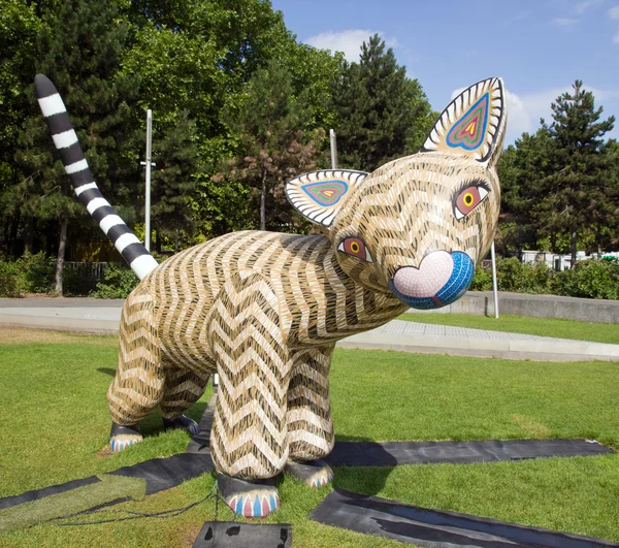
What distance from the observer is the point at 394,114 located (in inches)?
977

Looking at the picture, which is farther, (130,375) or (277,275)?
(130,375)

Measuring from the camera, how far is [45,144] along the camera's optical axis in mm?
17312

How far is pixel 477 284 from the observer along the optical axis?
22.9m

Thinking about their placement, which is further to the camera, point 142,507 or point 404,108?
point 404,108

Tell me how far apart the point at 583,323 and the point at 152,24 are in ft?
63.9

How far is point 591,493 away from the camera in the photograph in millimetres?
3623

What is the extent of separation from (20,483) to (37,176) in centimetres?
1698

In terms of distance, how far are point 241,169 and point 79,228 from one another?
7.77m

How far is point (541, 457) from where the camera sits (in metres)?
4.31

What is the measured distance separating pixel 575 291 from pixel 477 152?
2085 centimetres

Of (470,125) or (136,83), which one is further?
(136,83)

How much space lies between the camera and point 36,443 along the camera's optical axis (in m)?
4.38

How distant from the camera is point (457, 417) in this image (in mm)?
5445

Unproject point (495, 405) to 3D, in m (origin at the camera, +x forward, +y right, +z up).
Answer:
(6.01, 2.03, -1.43)

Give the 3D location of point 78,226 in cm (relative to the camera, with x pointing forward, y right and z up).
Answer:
(2334, -978, 201)

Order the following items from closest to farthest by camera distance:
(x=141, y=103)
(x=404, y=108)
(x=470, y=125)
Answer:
(x=470, y=125), (x=141, y=103), (x=404, y=108)

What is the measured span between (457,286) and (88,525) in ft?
7.51

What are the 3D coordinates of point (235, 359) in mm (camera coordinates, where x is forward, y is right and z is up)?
(2939, -394, -458)

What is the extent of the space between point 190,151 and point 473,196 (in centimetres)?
1922

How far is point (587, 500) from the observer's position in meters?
3.52

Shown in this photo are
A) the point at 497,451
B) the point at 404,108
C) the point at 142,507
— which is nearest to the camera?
the point at 142,507

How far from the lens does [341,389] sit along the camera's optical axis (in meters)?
6.58
